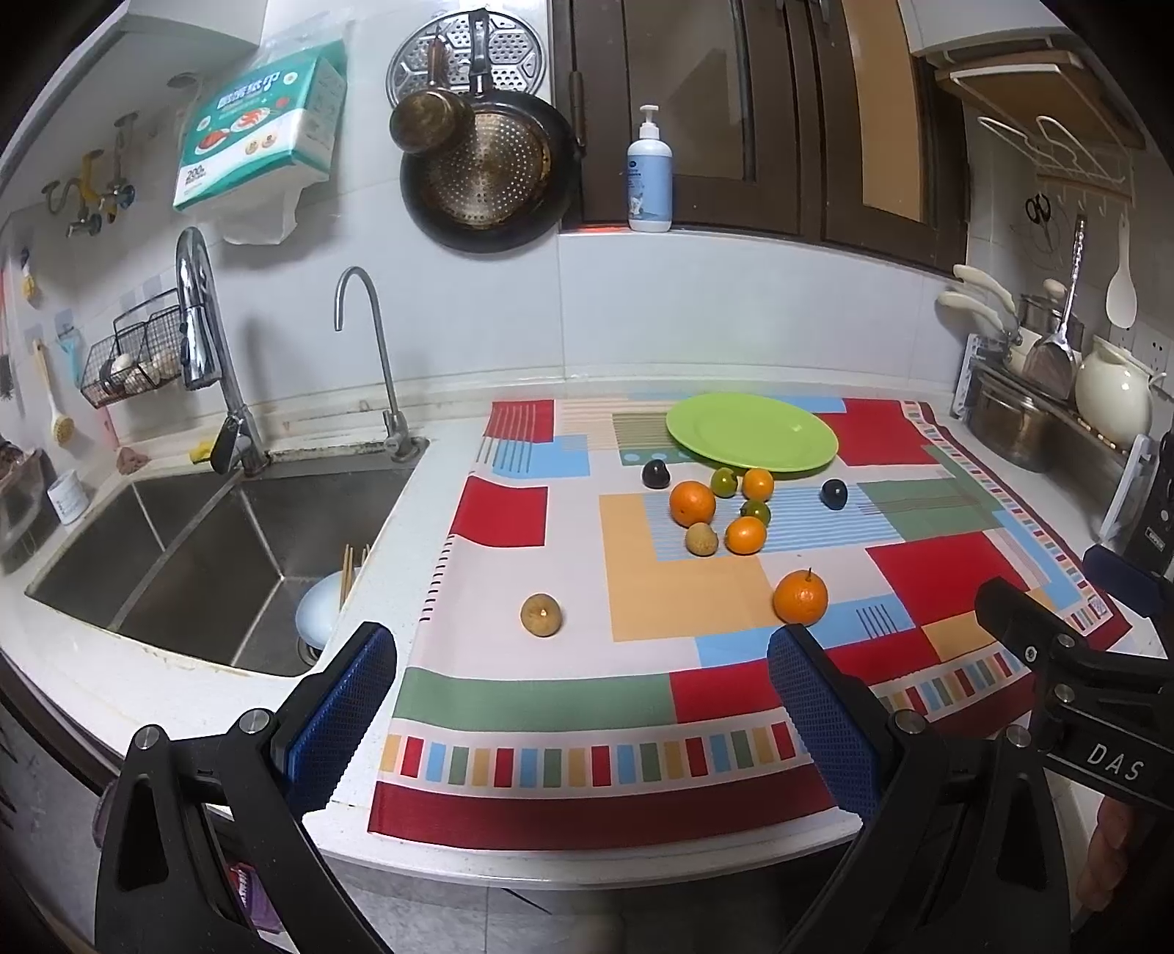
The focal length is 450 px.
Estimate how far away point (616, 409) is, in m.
0.606
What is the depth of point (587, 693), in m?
0.257
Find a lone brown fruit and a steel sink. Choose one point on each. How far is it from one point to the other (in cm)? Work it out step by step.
Lone brown fruit: at (541, 613), depth ≈ 28.7 cm
Steel sink: at (206, 544), depth ≈ 47.4 cm
Offset across the image ≈ 50.7 cm
Depth offset = 47.4 - 28.7 = 18.7 cm
Distance = √(offset across the image² + depth offset²) = √(50.7² + 18.7²) = 54.0 cm
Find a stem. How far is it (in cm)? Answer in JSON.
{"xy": [808, 572], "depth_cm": 27.9}
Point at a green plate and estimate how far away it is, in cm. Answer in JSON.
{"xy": [750, 439], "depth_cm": 52.6}
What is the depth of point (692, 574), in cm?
34.2
